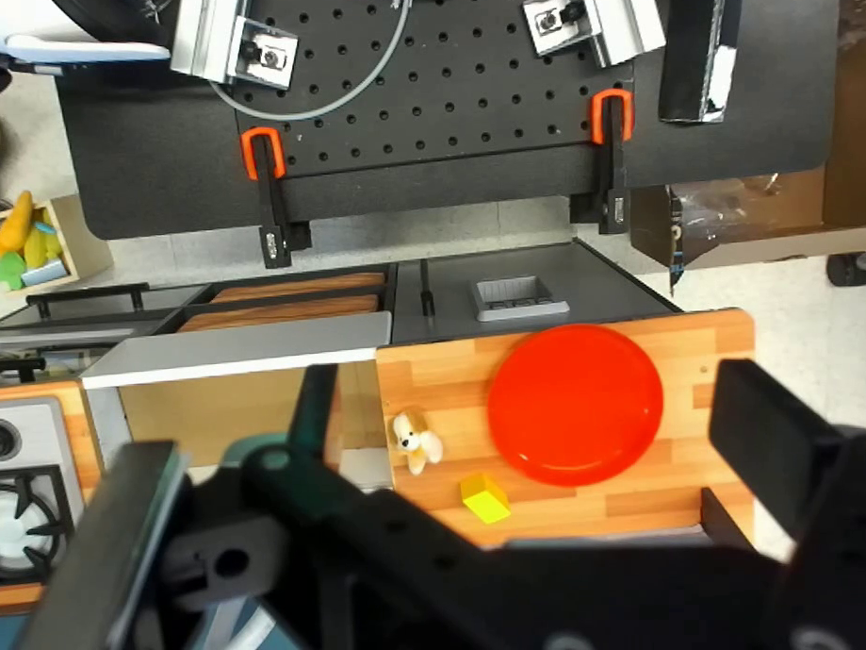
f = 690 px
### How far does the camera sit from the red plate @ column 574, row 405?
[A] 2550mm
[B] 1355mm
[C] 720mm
C

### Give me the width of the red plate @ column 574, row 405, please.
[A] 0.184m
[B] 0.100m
A

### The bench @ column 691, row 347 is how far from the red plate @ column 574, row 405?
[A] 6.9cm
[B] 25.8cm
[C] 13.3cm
C

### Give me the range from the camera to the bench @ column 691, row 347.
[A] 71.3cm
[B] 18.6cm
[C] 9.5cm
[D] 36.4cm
A

